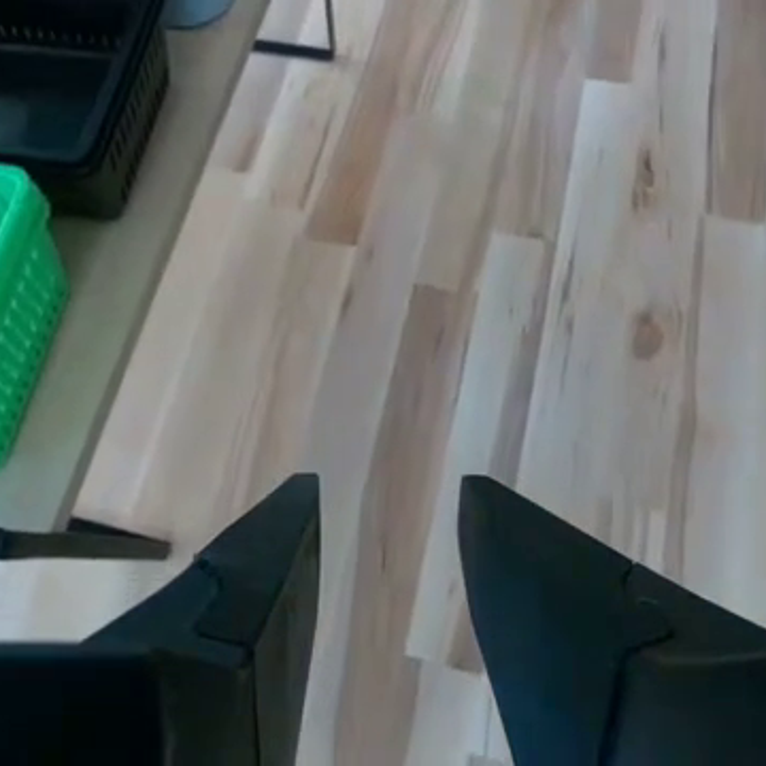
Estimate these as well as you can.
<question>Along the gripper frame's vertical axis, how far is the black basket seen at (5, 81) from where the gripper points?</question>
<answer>Go 8.5 centimeters up.</answer>
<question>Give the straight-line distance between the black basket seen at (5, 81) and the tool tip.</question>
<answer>Something like 36.4 centimeters.</answer>
